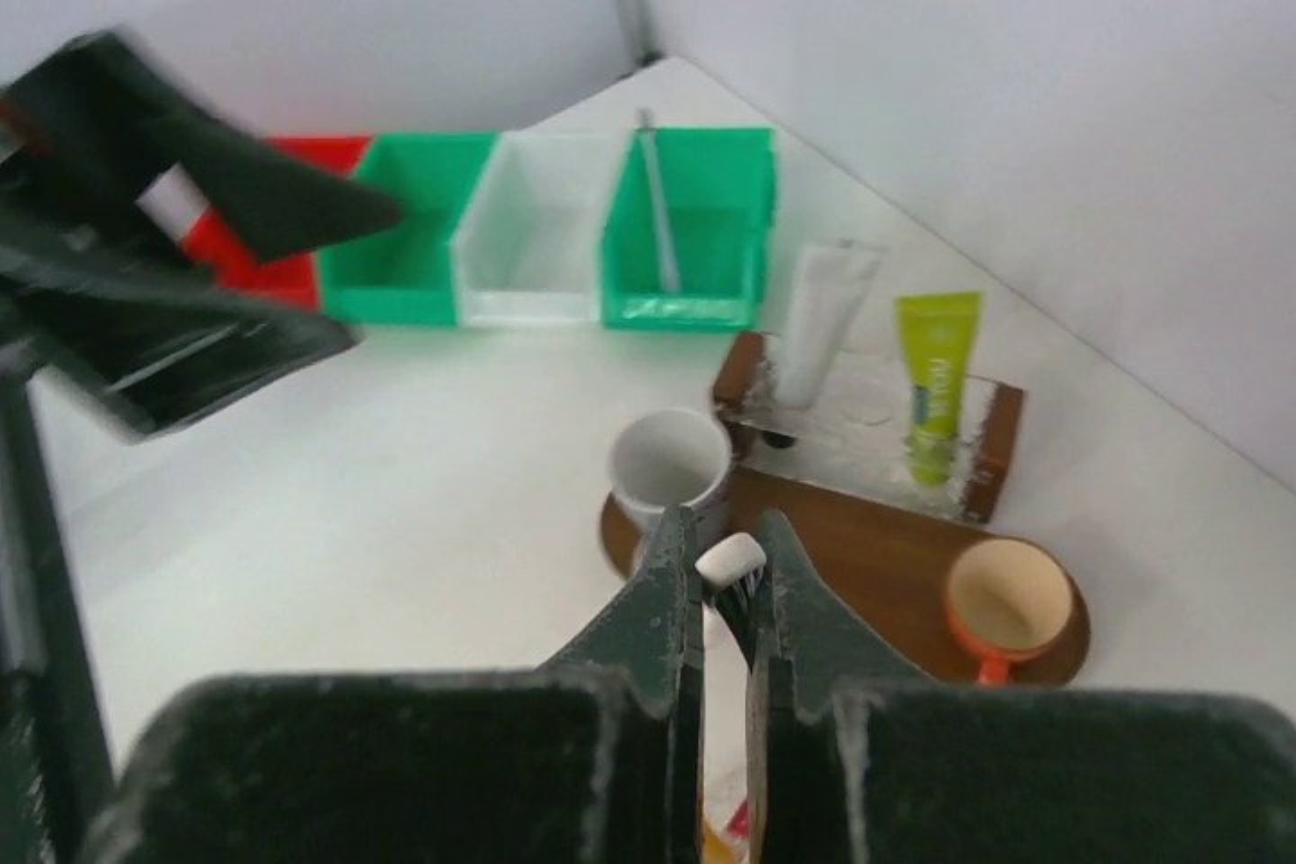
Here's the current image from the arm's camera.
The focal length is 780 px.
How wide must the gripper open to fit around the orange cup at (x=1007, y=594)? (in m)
0.069 metres
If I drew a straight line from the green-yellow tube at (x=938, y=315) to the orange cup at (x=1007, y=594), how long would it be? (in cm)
15.5 centimetres
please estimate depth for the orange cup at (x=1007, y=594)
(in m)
0.418 metres
